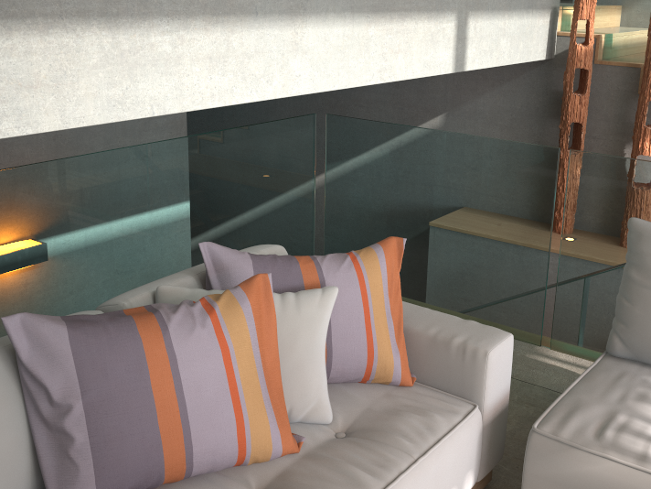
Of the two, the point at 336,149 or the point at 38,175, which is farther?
the point at 336,149

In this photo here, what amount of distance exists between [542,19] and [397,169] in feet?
6.23

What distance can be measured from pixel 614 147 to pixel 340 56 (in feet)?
8.83

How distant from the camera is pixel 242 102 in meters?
3.15

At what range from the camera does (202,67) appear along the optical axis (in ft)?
9.66

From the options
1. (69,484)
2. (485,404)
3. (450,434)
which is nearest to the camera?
(69,484)

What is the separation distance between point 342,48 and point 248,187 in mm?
876

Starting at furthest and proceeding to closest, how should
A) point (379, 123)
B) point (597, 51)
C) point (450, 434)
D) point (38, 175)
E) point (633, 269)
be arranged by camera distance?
point (597, 51)
point (379, 123)
point (38, 175)
point (633, 269)
point (450, 434)

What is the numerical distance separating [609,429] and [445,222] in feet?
5.90

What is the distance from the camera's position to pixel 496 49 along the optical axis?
15.7 feet

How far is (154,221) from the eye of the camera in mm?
3606

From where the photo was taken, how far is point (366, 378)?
2632mm

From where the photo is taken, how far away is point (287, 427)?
2.26m

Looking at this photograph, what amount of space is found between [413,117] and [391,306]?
3.96 metres

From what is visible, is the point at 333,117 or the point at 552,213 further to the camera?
the point at 333,117

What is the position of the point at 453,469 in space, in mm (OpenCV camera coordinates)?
(383, 672, 2441)

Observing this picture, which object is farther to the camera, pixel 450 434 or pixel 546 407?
pixel 546 407

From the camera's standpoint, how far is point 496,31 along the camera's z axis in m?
4.75

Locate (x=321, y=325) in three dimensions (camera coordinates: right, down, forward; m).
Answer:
(-0.01, 0.24, 2.45)

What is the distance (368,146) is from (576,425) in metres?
2.16

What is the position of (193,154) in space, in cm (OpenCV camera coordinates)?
(-60, -41, 370)

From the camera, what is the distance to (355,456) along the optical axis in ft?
7.44

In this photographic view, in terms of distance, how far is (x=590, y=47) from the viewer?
17.1 feet
